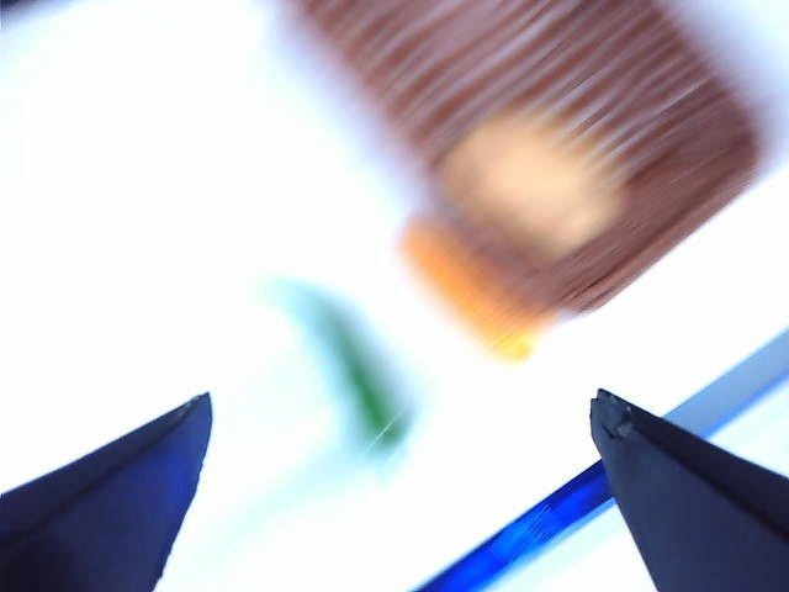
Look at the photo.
Question: How far do I need to slide sideways to line up with the basket at (517, 73)?
Answer: right: 8.0 centimeters

Question: In the wrist-mounted camera's picture, how far above or below the tool's aim does the basket at (517, 73) appear?
Answer: up: 8.1 centimeters

